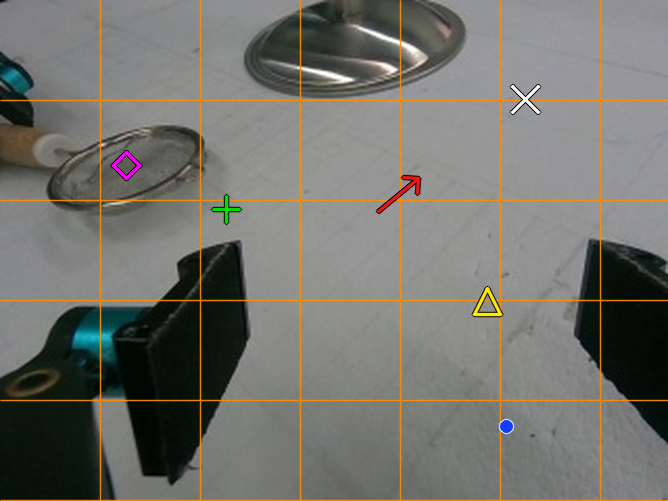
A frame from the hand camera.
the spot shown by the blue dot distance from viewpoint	12.1 centimeters.
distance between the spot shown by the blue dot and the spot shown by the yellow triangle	4.2 centimeters.
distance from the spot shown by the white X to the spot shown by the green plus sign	16.0 centimeters.
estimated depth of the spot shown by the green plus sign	20.4 centimeters.
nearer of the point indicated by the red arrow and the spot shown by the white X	The point indicated by the red arrow.
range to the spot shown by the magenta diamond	23.9 centimeters.
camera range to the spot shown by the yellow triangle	14.9 centimeters.
